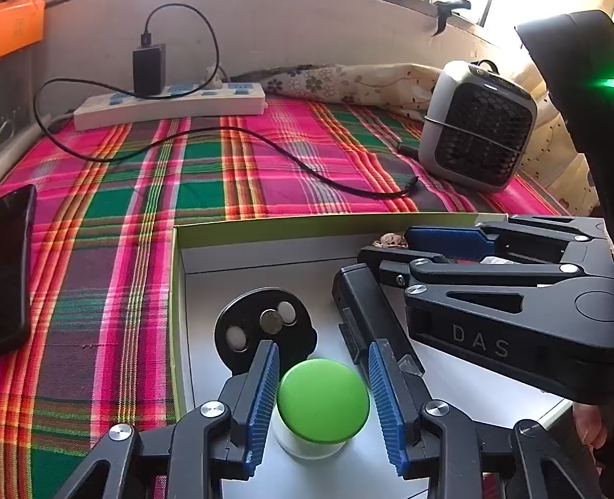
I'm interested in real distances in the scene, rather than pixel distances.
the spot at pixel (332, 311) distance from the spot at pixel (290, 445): 7.8 cm.
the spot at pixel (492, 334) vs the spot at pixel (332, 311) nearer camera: The spot at pixel (492, 334).
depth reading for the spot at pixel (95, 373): 11.9 cm.
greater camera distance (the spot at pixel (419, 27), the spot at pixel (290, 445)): The spot at pixel (419, 27).
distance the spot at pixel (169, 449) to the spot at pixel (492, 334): 9.1 cm.
